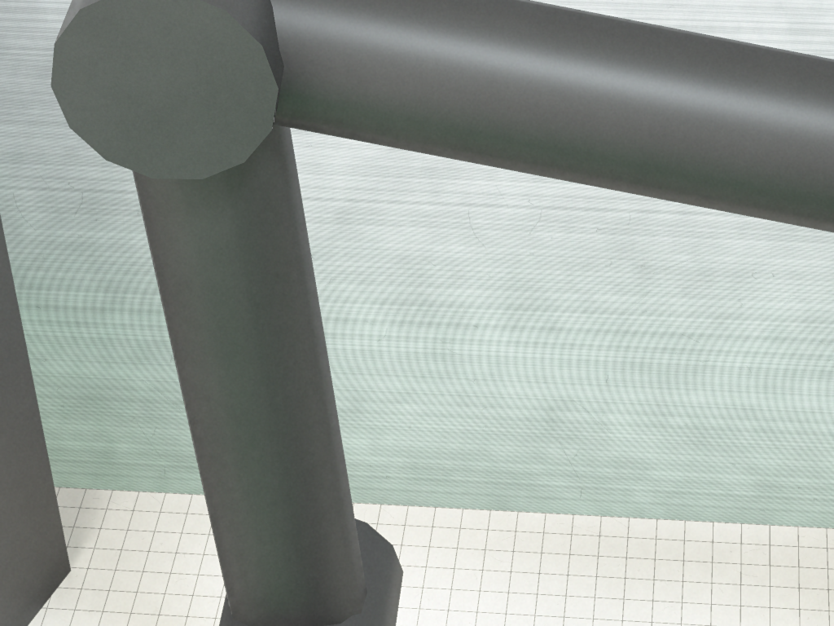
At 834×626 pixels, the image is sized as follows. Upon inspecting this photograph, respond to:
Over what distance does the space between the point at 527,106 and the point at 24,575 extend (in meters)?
0.704

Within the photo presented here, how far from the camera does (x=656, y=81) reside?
3.420 feet

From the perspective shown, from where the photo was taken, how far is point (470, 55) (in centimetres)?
104.0

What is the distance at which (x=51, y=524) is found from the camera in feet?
5.308

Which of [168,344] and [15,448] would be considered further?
[168,344]

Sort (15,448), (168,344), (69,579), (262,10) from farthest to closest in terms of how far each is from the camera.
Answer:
1. (168,344)
2. (69,579)
3. (15,448)
4. (262,10)

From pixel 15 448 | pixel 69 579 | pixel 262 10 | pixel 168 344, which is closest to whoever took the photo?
pixel 262 10

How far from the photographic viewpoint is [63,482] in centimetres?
198.7

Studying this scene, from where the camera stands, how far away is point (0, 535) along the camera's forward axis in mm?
1554

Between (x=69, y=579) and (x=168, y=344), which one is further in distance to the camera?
(x=168, y=344)

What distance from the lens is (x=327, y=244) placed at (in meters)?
1.781

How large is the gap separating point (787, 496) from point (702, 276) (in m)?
0.245

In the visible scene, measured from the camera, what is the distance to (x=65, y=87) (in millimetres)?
1039

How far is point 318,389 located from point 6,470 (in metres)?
0.415

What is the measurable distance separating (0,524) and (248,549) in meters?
0.357

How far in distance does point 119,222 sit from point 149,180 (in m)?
0.699

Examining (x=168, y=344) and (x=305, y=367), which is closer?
(x=305, y=367)

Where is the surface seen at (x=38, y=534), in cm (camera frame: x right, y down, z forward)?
(-26.8, 15.7, 160.3)

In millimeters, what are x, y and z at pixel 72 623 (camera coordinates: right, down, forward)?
(-248, 222, 1622)

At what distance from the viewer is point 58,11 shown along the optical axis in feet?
5.480

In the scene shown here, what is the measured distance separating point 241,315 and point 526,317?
68.7 cm

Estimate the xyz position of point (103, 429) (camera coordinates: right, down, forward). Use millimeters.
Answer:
(-269, 100, 1939)

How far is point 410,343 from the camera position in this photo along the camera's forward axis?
6.026 feet
